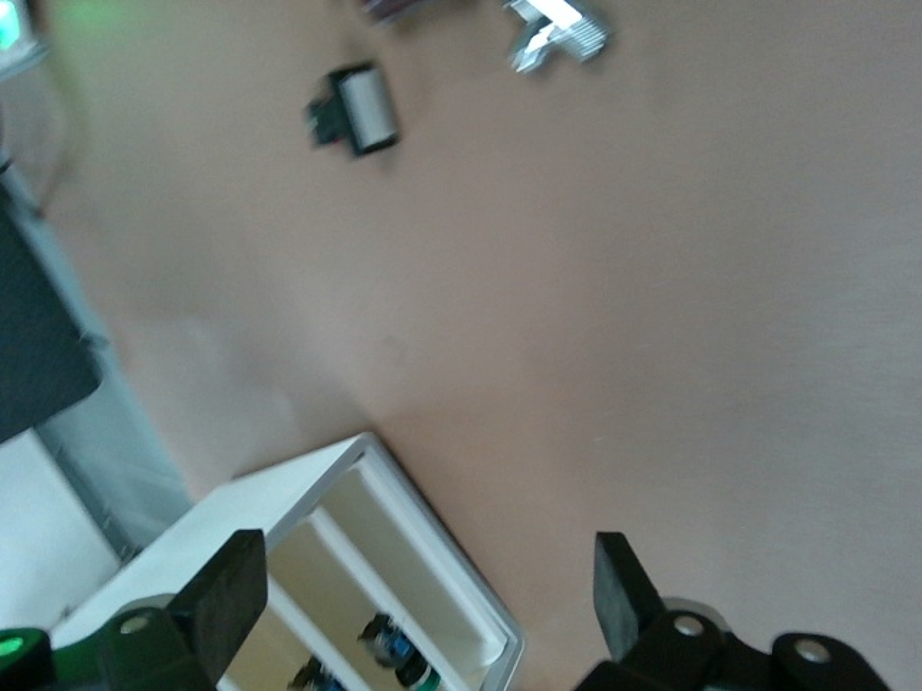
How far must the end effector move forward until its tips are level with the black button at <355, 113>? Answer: Approx. 17.9 cm.
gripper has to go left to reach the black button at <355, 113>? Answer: Yep
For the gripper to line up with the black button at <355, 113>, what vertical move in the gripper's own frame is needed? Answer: Nudge it 18.8 cm up.
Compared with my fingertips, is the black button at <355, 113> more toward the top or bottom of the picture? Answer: The black button at <355, 113> is nearer the top of the picture than the fingertips.
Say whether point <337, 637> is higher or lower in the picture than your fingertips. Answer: In the picture, point <337, 637> appears lower than the fingertips.
